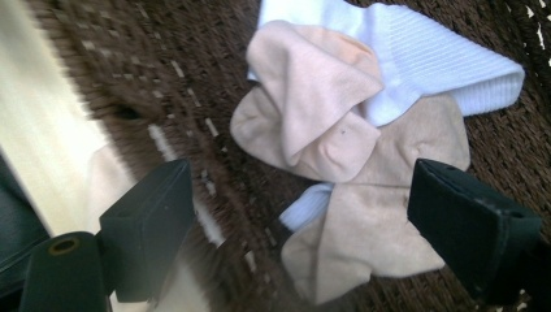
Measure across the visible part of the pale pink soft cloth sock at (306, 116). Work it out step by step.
True size ≈ 10.3 cm
Opposite edges: (294, 172), (327, 30)
Size in pixels = √((327 − 294)² + (172 − 30)²) = 146 px
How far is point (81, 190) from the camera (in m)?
0.233
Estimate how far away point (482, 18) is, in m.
0.210
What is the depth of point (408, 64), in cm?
19.3
